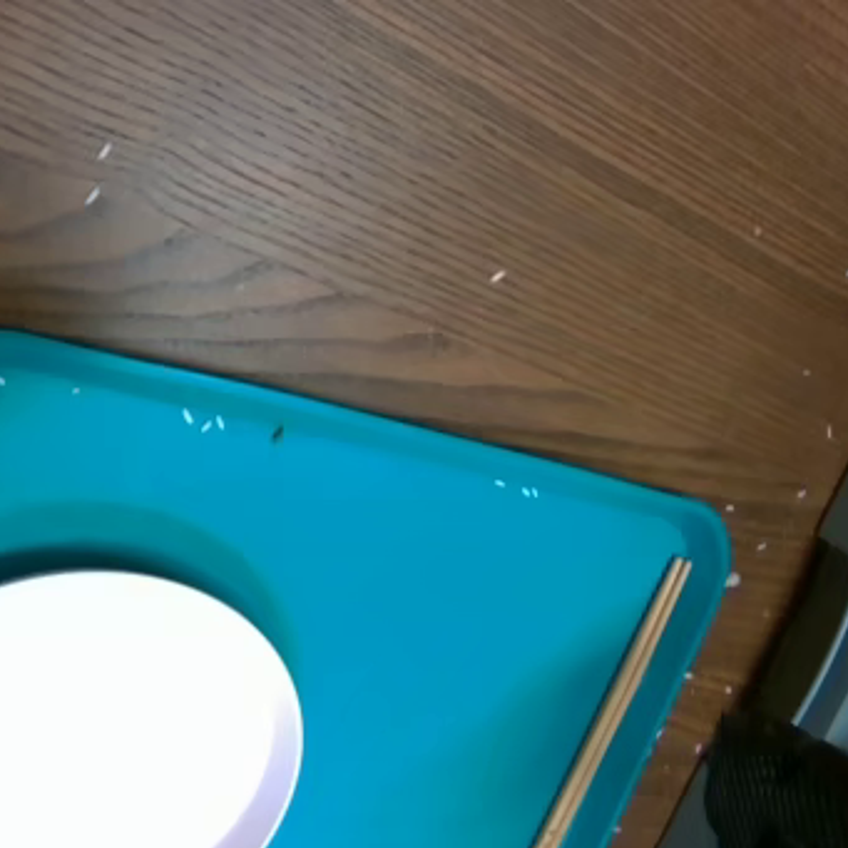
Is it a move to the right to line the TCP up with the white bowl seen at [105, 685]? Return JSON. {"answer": false}
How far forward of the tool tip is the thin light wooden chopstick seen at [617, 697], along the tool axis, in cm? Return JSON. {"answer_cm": 26.1}
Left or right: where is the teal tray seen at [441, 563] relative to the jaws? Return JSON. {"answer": "right"}
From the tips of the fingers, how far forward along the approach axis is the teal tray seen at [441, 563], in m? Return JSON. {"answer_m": 0.233}
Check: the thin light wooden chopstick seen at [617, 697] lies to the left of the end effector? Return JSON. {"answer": false}
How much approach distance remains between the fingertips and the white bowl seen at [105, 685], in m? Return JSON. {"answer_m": 0.165}
